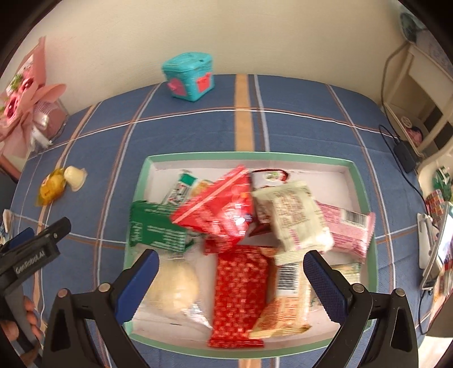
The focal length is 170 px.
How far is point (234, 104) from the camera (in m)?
0.284
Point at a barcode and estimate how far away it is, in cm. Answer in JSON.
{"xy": [356, 218], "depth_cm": 15.8}
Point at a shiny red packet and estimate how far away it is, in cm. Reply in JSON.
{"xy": [218, 209], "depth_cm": 13.9}
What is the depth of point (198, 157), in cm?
21.5
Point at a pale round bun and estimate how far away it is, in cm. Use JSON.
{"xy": [175, 285], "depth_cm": 13.4}
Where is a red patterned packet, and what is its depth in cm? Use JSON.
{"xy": [240, 293], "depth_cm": 16.0}
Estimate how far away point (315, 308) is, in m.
0.147
